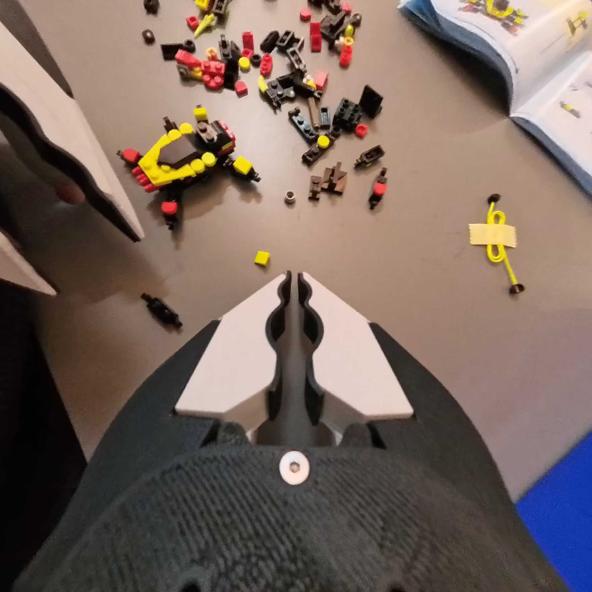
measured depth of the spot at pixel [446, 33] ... 19.3 centimeters
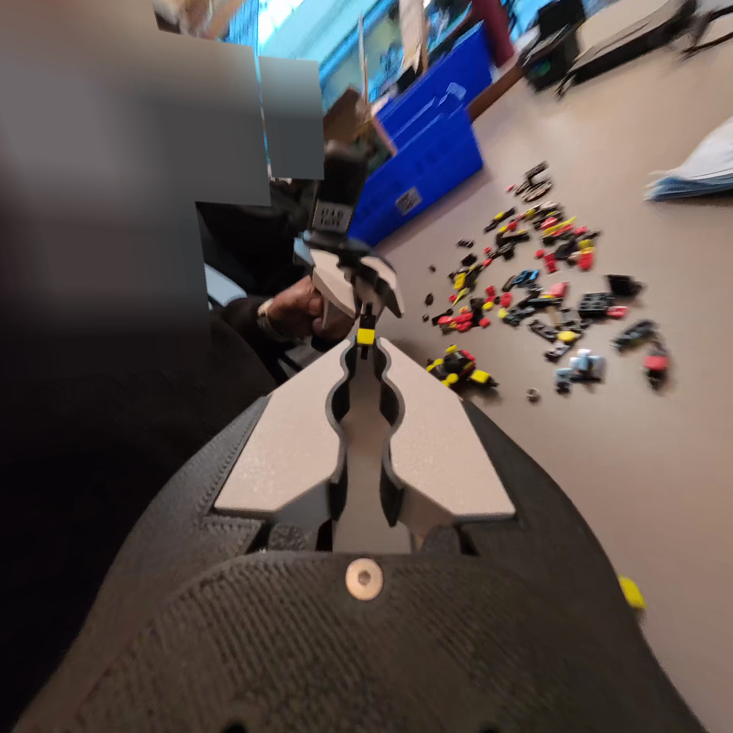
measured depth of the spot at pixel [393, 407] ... 10.1 centimeters
